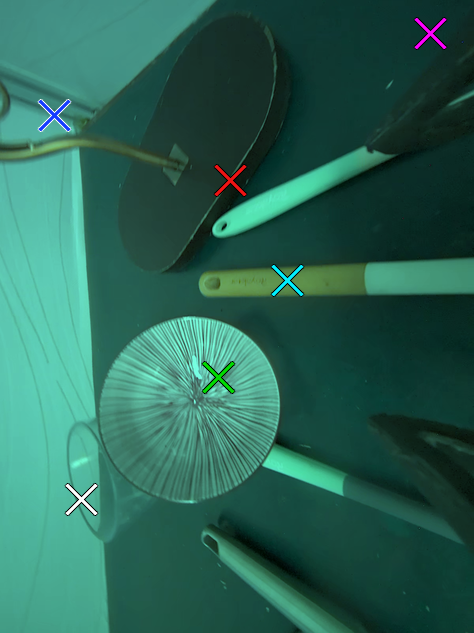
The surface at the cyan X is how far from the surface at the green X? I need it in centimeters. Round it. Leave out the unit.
9

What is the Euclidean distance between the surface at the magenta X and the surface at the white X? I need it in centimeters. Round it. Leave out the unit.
39

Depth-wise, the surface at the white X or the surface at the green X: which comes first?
surface at the green X

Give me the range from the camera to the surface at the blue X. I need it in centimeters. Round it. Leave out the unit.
35

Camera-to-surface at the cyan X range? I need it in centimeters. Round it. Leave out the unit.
18

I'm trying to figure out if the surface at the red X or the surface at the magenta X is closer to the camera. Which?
surface at the magenta X

